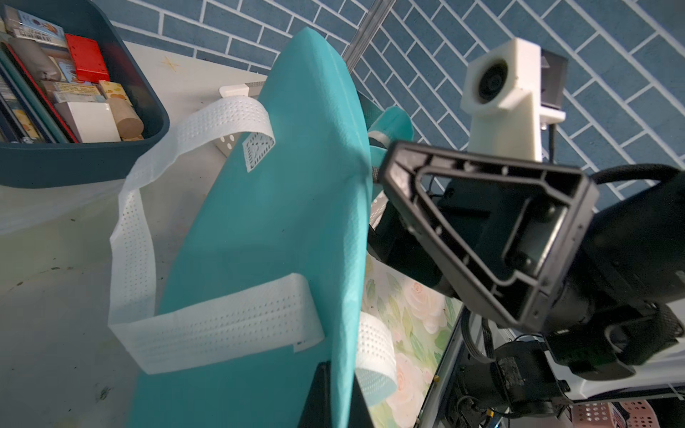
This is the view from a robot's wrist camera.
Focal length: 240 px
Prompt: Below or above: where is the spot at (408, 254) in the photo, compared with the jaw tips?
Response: above

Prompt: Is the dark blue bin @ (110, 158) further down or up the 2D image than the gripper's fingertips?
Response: up

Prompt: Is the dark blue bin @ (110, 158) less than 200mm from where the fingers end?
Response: no

